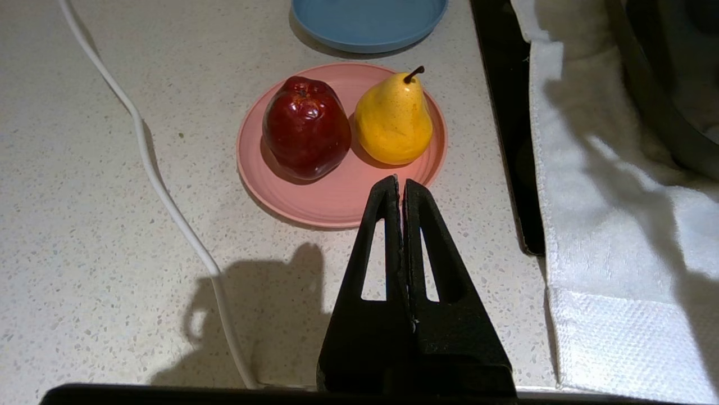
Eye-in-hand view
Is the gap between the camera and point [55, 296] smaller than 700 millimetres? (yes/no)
yes
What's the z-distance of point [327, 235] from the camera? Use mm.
Approximately 317 millimetres.
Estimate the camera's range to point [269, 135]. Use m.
I'd say 0.287 metres.
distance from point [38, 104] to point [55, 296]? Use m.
They're about 0.249 metres apart.
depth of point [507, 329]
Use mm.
About 270 millimetres.
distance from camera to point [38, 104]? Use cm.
I'd estimate 41.2 centimetres.
